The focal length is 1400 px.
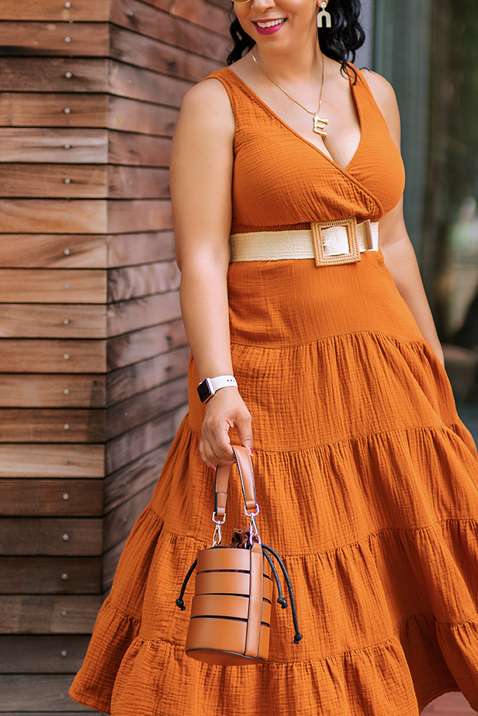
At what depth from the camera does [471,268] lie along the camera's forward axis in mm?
6951

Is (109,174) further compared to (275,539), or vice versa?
(109,174)

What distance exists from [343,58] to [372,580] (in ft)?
3.53

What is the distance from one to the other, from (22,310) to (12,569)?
0.60 meters

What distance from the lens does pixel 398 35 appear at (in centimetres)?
682

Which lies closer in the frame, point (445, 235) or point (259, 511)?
point (259, 511)

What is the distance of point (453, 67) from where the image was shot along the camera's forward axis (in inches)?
271

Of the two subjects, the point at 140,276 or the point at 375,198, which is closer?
the point at 375,198

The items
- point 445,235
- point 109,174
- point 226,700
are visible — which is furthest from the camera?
point 445,235

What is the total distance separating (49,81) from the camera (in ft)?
10.5

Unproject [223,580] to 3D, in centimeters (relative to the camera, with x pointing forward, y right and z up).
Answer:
(238, -3, -37)

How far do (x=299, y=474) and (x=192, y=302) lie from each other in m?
0.39

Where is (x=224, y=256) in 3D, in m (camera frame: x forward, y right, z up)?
(2.68, -0.03, 0.20)

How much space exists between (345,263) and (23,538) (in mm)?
1076

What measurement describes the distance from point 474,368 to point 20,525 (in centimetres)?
411

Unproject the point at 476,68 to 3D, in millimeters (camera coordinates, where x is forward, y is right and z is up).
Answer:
(6864, 1173, 1430)

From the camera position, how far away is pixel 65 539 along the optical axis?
3286 mm

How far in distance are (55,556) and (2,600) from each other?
0.16m

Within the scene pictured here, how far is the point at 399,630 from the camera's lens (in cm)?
279

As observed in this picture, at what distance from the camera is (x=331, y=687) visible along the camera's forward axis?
262cm

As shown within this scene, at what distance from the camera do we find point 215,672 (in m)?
2.65

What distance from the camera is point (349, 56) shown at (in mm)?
2964

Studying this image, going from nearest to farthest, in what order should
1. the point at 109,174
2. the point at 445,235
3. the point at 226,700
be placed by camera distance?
1. the point at 226,700
2. the point at 109,174
3. the point at 445,235
